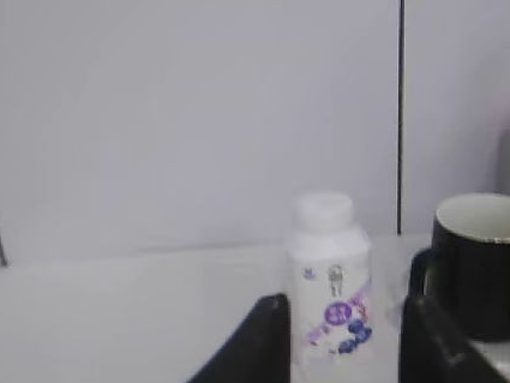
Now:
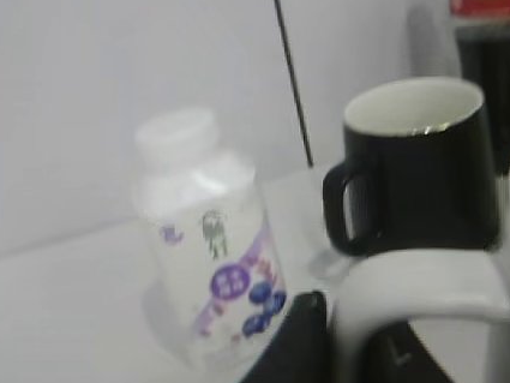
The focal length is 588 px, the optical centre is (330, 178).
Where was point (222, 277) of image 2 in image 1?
[334, 309]
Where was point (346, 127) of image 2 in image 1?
[435, 222]
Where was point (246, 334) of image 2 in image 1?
[340, 351]
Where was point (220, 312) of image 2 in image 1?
[326, 332]
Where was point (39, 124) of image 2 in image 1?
[213, 164]
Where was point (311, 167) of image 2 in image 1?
[399, 235]
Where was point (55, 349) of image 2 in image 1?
[201, 330]
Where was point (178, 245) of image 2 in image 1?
[311, 281]
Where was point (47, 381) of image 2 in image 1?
[196, 350]
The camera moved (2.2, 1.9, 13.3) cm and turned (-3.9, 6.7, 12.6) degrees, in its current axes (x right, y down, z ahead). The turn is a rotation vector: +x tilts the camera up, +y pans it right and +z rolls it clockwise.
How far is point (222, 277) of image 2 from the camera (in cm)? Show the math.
Same point in image 1: (334, 309)
Lens distortion: small
With the camera's turn undone = (334, 309) rotated by (3.9, -6.7, -12.6) degrees = (290, 272)
Shift in x = 290 − 222 = 68 px
Pixels from centre = 290 − 330 = -40 px
Depth = (focal length × move right − pixels from centre × move ahead) / shift = (588 × 2.2 − (-40) × 13.3) / 68 = (1293.6 − (-532)) / 68 = 1825.6 / 68 = 26.8 cm
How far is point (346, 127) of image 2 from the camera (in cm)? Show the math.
Same point in image 1: (435, 222)
Lens distortion: small
With the camera's turn undone = (435, 222) rotated by (3.9, -6.7, -12.6) degrees = (368, 166)
Shift in y = 166 − 127 = 39 px
Pixels from centre = 166 − 178 = -12 px
Depth = (focal length × move down − pixels from centre × move ahead) / shift = (588 × 1.9 − (-12) × 13.3) / 39 = (1117.2 − (-159.6)) / 39 = 1276.8 / 39 = 32.7 cm
